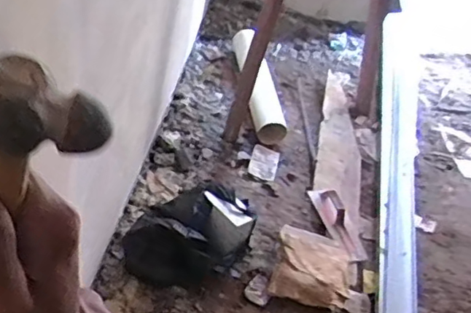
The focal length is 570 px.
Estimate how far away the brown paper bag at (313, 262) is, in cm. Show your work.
Opposite edges: (270, 274), (349, 290)
Actual size: about 24.6 cm
Size in pixels = sqrt((349 - 270)^2 + (290 - 274)^2) = 81 px
Distance = focal length * actual size / size in pixels = 570 * 24.6 / 81 = 173.1 cm
